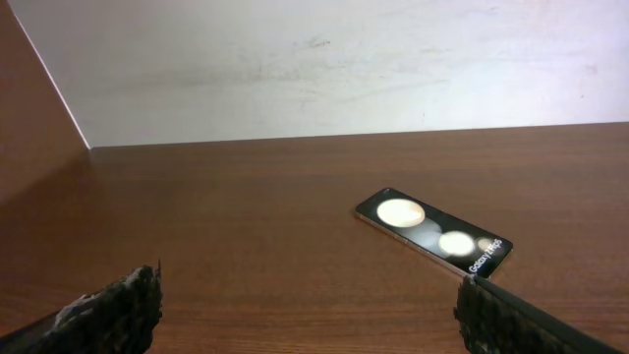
With respect to the gripper tips, the lateral displacement of the phone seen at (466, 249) is 16 centimetres to the right.
